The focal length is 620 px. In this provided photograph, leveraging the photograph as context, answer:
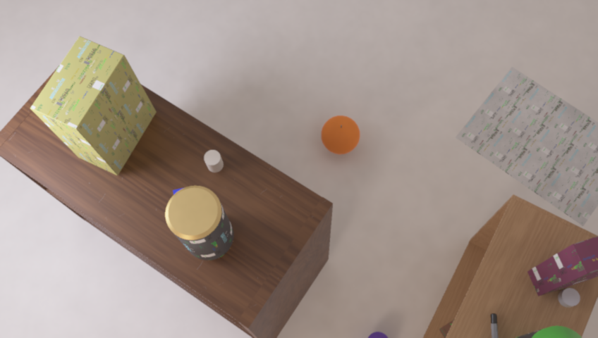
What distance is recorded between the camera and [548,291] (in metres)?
0.84

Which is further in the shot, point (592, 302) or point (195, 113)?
point (195, 113)

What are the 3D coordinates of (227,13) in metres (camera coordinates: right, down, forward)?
(-0.160, -0.347, 1.393)

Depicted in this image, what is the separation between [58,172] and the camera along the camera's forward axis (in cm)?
87.9

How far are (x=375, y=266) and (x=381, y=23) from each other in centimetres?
54.0

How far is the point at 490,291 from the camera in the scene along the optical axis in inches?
34.91

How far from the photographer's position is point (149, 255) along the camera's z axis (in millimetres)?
834

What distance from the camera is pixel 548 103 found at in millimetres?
1296

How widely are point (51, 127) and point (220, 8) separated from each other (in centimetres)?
70.3

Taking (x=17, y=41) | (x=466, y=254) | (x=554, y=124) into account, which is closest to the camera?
(x=466, y=254)

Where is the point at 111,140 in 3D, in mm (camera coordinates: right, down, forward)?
(-245, -37, 814)

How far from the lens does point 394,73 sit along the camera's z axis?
133.0cm

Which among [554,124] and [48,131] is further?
[554,124]

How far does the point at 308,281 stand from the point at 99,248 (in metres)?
0.42

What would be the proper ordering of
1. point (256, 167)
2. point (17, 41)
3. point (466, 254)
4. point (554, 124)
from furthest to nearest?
point (17, 41), point (554, 124), point (466, 254), point (256, 167)

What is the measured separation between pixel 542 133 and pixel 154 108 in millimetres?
800

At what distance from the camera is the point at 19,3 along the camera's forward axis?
141.8 cm

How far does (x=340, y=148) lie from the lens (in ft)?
4.00

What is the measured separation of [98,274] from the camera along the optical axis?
3.929ft

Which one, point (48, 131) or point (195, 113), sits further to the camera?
point (195, 113)

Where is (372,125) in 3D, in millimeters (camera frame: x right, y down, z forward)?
(152, -90, 1290)

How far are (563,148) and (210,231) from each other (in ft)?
2.76

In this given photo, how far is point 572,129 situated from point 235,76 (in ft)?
2.32
